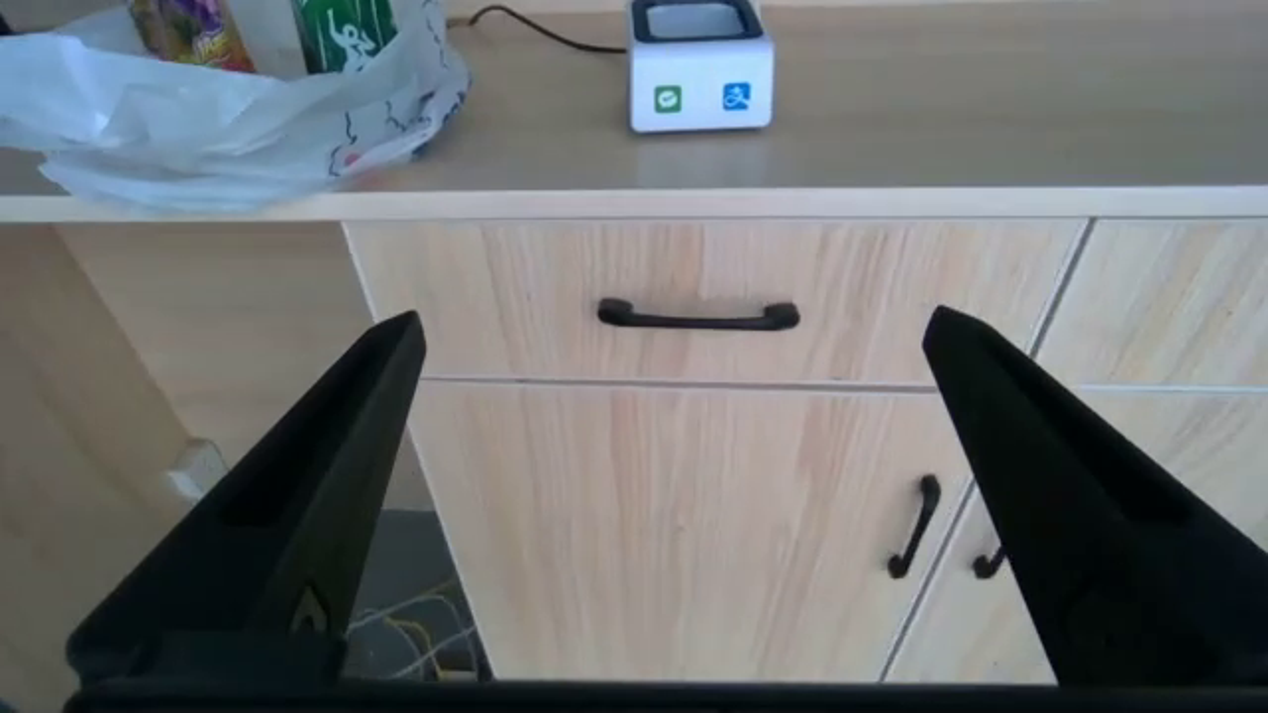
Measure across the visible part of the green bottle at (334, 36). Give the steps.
True span ≈ 5.2 cm
Edge pixels: (302, 36), (393, 36)
Span in the image = 393 - 302 = 91 px
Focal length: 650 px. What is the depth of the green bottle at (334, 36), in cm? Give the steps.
Depth = focal length * true span / span in the image = 650 * 5.2 / 91 = 37.1 cm
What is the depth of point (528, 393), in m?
0.48
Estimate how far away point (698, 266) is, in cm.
40.8
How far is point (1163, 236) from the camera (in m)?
0.39
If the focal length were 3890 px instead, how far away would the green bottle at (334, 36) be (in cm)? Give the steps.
Depth = focal length * true span / span in the image = 3890 * 5.2 / 91 = 222.3 cm
